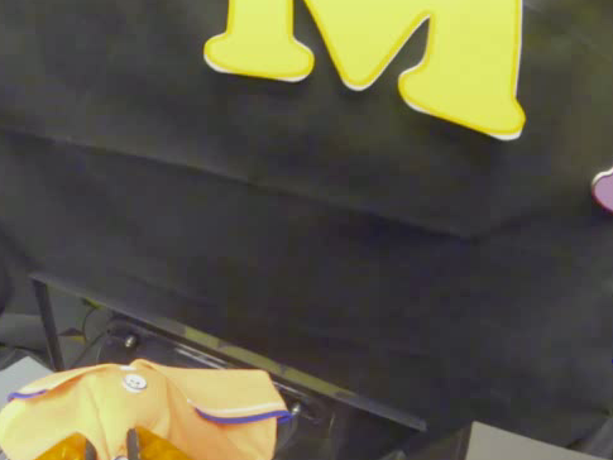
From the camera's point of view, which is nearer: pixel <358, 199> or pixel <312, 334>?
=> Pixel <358, 199>.
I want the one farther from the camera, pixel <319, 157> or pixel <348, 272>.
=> Pixel <348, 272>.
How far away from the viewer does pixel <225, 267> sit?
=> Around 26.8 inches.
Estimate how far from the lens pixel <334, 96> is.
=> Around 17.5 inches.
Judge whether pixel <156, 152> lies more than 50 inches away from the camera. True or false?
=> False.
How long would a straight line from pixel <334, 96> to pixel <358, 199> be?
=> Around 6.2 inches.
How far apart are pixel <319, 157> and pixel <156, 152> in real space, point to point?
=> Around 8.8 inches.
